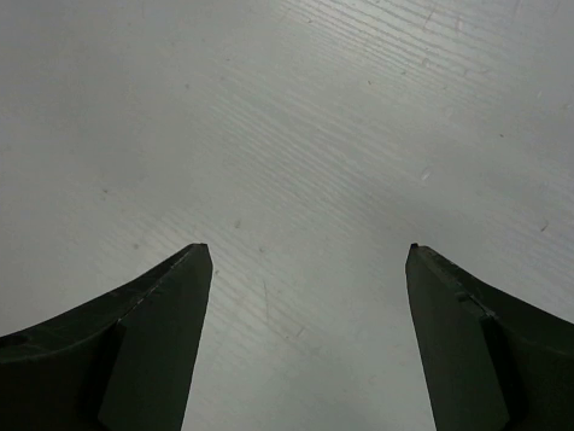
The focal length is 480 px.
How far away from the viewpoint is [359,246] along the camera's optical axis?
0.218 meters

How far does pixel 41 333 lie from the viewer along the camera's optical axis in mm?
83

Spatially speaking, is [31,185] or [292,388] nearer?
[292,388]

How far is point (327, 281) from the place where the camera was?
22.3 cm

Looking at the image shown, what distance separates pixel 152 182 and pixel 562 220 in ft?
0.639

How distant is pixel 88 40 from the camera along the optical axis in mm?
263

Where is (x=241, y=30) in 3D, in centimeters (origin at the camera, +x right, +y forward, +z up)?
(-2.3, 23.5, 9.3)

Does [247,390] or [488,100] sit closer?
[488,100]

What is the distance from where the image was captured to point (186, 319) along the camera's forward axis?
0.127 metres

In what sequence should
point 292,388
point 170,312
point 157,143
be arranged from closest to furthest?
point 170,312 → point 292,388 → point 157,143

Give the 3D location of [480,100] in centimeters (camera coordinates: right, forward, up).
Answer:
(8.4, 20.1, 5.0)

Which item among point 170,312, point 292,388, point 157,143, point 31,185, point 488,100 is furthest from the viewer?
point 31,185

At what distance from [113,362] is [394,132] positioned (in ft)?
0.538

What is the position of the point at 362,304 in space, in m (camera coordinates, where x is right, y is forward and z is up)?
(0.035, 0.218, -0.041)

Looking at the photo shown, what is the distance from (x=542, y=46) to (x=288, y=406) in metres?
0.198

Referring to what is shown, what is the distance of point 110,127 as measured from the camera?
25.9 cm

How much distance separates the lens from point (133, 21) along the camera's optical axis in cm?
25.4

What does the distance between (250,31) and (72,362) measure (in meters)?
0.199

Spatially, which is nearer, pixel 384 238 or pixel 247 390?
pixel 384 238

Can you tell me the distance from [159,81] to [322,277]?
0.434 feet

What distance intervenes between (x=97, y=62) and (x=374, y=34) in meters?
0.153

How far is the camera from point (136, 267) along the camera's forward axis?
25.5cm

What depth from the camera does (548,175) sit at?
0.193 meters
